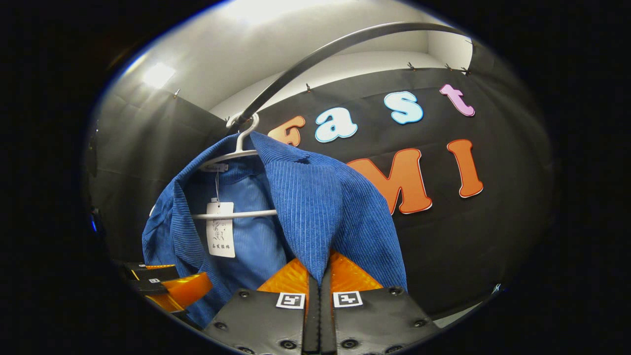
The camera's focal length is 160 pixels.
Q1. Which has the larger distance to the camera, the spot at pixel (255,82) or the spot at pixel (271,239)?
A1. The spot at pixel (255,82) is further away.

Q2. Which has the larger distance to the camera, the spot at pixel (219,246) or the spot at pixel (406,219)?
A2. The spot at pixel (406,219) is further away.

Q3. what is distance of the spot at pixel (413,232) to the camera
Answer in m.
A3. Depth: 0.613 meters.

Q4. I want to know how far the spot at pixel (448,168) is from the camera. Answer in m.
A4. The camera is 0.580 meters from the spot at pixel (448,168).

